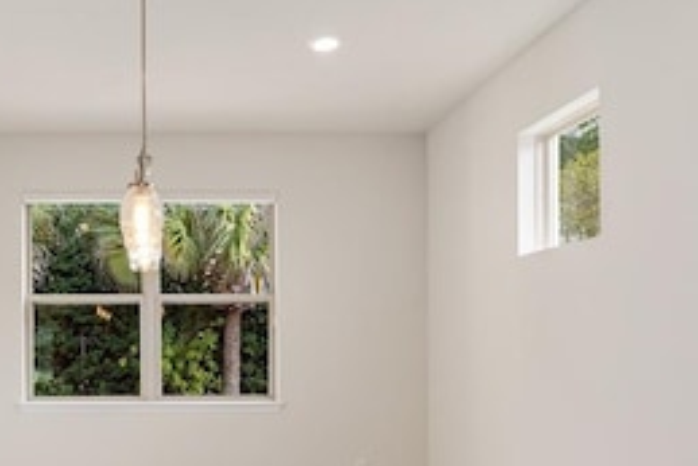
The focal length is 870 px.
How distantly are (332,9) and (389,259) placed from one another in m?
2.44

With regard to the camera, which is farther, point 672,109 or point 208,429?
point 208,429

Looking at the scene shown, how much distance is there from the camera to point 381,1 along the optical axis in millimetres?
3864

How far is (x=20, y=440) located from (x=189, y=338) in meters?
1.34

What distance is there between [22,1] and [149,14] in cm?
54

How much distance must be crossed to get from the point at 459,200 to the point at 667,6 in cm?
225

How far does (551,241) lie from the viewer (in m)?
4.65

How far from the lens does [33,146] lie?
5.65 meters

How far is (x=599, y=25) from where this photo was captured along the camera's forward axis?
389 centimetres

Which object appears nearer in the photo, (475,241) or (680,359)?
(680,359)

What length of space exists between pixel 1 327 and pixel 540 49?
11.8 feet

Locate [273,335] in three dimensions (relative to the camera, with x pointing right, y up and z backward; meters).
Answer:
(-0.52, -0.70, -5.87)

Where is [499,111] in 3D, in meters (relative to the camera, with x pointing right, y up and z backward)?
(0.75, 0.61, -4.92)

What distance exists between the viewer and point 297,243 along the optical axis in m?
5.92

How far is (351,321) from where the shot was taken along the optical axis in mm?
5937

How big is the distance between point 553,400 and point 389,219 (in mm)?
2236

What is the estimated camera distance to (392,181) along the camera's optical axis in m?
6.12

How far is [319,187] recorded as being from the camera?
19.7ft

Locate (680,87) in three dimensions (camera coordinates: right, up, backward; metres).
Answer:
(1.08, 0.47, -3.29)

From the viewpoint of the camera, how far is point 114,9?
3.72 metres

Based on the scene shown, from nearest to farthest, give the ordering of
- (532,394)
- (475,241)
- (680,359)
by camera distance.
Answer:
(680,359) < (532,394) < (475,241)

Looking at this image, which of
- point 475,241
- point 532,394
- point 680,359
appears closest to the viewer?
point 680,359

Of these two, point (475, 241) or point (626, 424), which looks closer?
point (626, 424)
